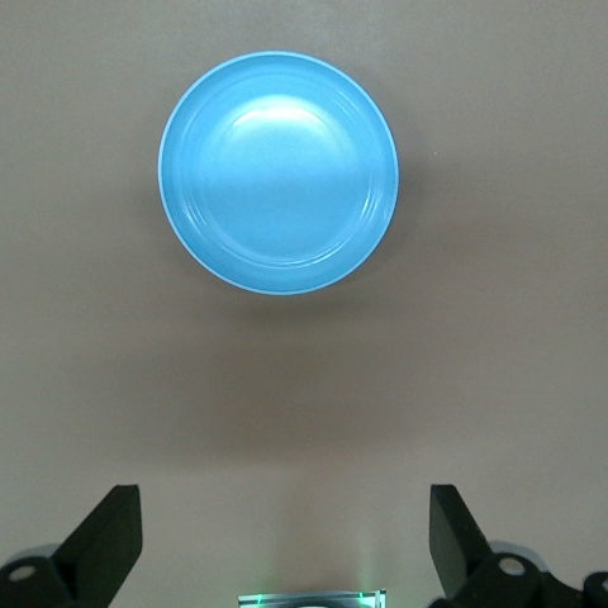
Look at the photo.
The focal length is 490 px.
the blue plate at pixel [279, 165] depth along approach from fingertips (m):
0.269
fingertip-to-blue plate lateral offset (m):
left by 0.023
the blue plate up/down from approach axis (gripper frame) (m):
up by 0.162
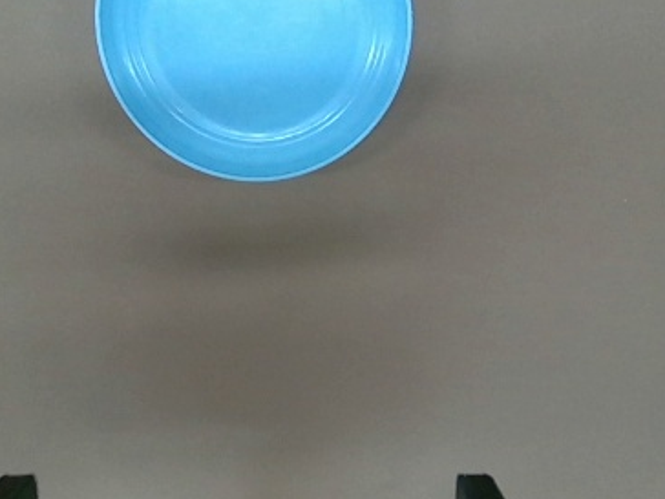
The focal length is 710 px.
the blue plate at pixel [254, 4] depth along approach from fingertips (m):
0.307
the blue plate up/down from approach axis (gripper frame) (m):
up by 0.176
